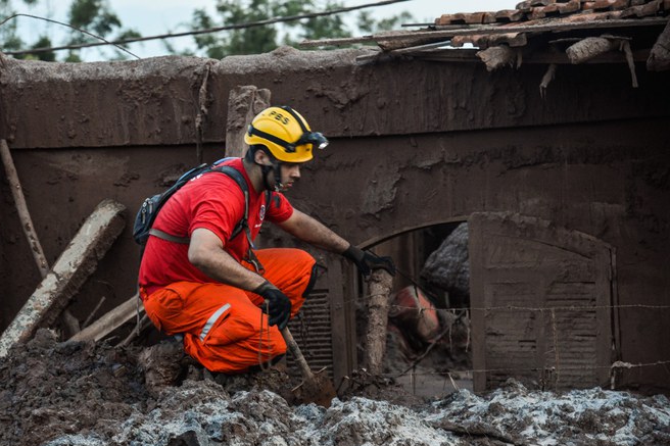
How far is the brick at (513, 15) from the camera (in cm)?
658.6
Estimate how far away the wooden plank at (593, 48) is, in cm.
576.2
